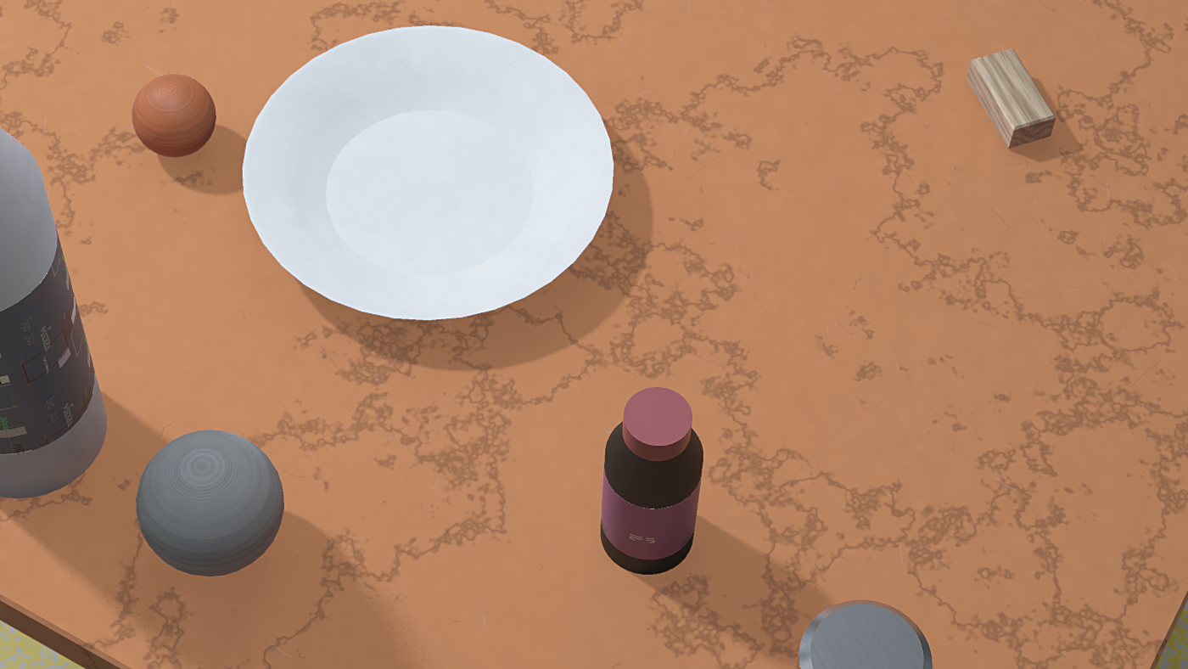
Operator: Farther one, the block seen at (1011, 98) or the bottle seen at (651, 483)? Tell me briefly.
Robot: The block.
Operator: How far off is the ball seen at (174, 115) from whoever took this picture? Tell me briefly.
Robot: Approximately 47.4 in.
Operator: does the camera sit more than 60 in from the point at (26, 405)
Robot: No.
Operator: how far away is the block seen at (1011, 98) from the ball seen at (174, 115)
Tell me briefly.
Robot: Close to 17.1 in.
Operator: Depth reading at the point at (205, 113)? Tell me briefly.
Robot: Depth: 47.8 in.
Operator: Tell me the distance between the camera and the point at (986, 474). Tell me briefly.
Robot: 45.0 in or so.
